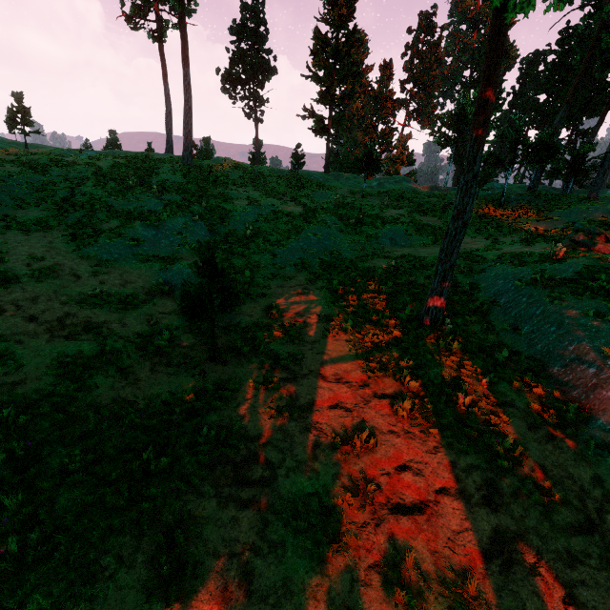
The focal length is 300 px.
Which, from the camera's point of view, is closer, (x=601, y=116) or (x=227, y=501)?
(x=227, y=501)

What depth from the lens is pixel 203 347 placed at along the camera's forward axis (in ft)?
32.1

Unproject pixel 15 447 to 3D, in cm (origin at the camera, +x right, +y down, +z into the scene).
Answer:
(-548, 270, 578)

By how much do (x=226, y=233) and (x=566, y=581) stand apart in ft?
60.5

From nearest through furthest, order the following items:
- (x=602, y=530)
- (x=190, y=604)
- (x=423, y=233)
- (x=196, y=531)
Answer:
(x=190, y=604) → (x=196, y=531) → (x=602, y=530) → (x=423, y=233)

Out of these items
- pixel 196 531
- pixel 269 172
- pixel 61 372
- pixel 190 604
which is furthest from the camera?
pixel 269 172

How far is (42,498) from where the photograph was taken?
17.1 ft

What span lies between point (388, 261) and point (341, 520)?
13.4 m

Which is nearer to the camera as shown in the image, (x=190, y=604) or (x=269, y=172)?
(x=190, y=604)

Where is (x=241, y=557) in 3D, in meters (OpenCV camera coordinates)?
(-1.01, 4.03, 4.88)

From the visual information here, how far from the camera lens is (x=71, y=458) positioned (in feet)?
19.6

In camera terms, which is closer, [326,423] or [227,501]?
[227,501]

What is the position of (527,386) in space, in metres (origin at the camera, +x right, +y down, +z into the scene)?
(6.38, 2.34, 8.75)

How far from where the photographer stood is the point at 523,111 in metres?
57.6

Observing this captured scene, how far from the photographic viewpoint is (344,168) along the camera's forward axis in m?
53.2

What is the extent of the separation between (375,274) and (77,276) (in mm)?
12600

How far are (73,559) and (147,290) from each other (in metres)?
9.39

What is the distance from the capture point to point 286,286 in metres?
14.7

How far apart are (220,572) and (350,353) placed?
259 inches

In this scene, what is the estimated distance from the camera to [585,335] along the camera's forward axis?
8.92 meters

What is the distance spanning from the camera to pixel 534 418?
7.78m

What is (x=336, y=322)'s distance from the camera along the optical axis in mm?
11602

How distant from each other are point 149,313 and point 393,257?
12.7m
